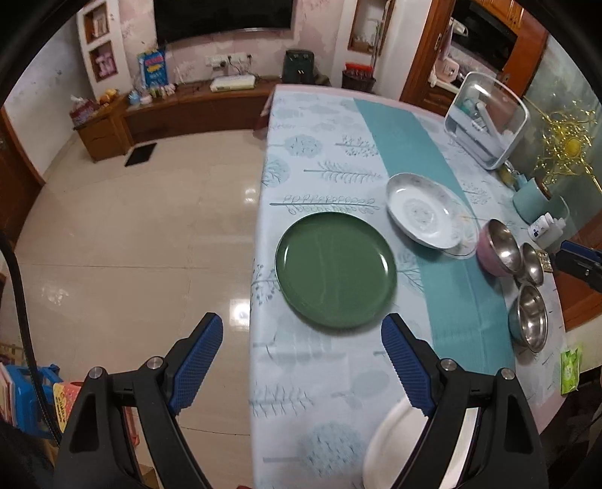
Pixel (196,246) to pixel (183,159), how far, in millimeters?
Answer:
791 millimeters
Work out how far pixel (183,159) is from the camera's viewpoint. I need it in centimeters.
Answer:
145.4 centimeters
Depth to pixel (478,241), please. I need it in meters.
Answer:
0.369 meters
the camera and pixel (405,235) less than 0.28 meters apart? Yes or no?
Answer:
no
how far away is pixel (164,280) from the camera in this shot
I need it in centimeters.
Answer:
104.2 centimeters
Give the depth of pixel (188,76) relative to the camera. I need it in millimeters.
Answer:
1381 millimeters
